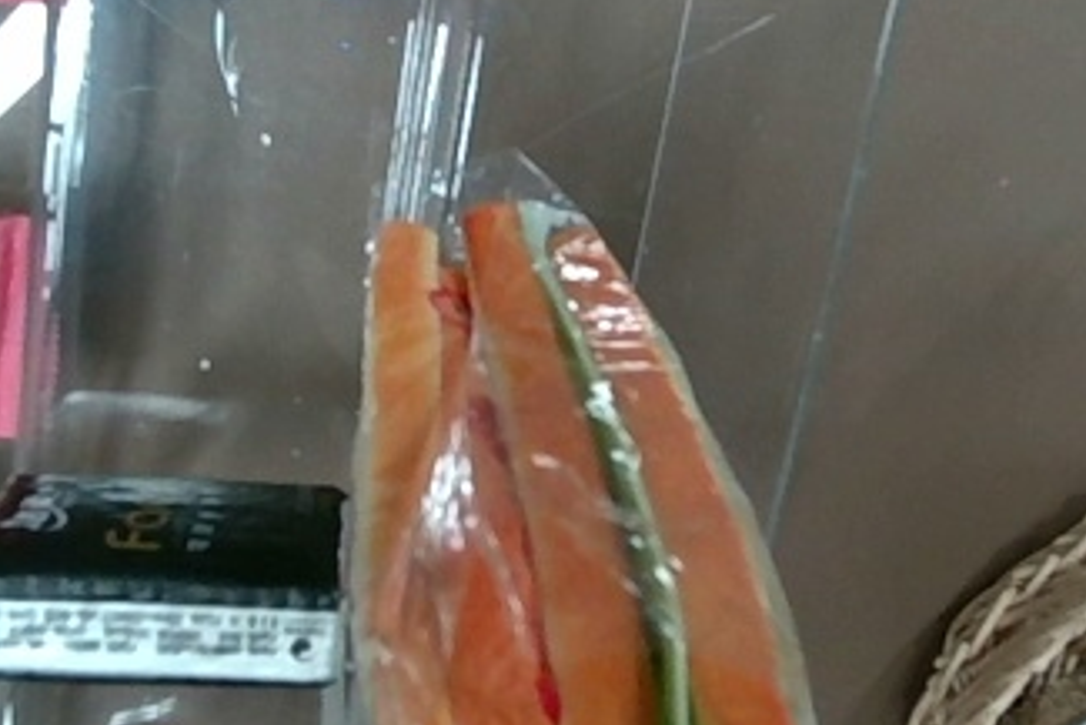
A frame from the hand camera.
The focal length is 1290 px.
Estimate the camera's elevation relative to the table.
The camera is at 37.6 centimeters.

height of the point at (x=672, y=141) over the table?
Its height is 0.0 centimeters.

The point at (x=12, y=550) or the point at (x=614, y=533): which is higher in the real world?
The point at (x=614, y=533) is higher.

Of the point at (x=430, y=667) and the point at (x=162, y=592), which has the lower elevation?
It's the point at (x=162, y=592).

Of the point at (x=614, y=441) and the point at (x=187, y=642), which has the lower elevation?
It's the point at (x=187, y=642).

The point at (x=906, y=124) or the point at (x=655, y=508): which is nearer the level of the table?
The point at (x=906, y=124) is lower.

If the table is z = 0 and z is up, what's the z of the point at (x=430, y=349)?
It's 18.4 centimeters up.

